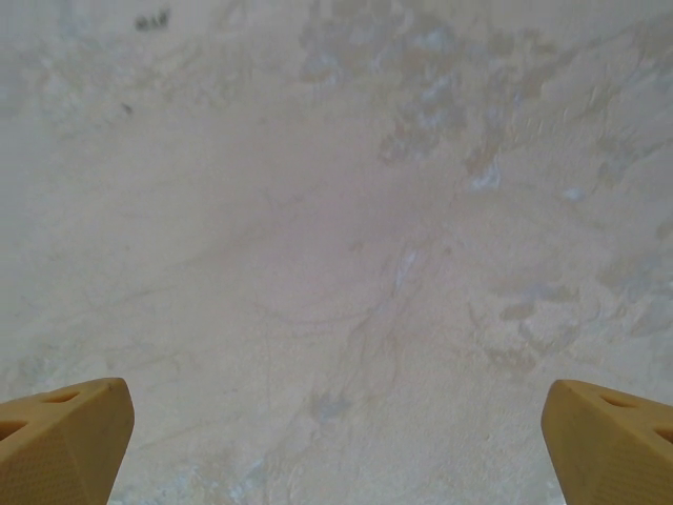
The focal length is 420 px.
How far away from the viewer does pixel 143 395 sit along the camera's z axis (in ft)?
0.84

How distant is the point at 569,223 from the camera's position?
23.0cm

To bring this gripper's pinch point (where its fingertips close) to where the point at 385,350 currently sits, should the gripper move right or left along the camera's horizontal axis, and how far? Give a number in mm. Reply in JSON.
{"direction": "right", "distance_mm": 28}

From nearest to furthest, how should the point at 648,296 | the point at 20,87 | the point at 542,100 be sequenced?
the point at 648,296 → the point at 542,100 → the point at 20,87

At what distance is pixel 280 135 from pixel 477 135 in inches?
4.96

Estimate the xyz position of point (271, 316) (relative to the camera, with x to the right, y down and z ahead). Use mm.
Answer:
(-38, 40, 252)

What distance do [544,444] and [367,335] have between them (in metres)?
0.11

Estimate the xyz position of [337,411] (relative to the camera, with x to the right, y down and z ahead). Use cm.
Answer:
(0.2, 9.1, 23.4)

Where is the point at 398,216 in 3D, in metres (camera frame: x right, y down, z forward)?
(0.038, -0.020, 0.249)

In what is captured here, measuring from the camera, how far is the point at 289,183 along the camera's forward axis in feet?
0.88

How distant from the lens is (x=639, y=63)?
0.24 m

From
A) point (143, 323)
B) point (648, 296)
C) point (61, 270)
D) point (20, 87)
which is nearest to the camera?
point (648, 296)

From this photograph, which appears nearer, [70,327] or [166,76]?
[70,327]

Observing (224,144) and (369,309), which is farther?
(224,144)

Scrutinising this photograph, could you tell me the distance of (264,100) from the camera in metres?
0.28

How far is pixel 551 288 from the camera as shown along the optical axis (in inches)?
8.84

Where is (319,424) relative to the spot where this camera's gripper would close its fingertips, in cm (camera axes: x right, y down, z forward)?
(-0.9, 6.5, 14.0)

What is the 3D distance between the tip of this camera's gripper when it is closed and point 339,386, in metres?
0.15

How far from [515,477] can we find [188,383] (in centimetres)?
19.0

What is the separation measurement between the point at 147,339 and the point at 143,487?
3.43 inches

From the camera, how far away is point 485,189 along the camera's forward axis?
0.24 meters

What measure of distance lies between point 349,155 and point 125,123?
17.1cm

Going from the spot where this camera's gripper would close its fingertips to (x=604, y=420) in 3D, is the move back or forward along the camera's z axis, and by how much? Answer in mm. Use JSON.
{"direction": "back", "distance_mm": 20}

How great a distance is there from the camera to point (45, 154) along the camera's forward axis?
0.31 metres

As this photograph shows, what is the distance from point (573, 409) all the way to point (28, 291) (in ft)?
1.10

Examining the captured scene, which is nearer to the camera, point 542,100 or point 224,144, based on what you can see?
point 542,100

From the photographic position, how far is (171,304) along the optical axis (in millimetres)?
266
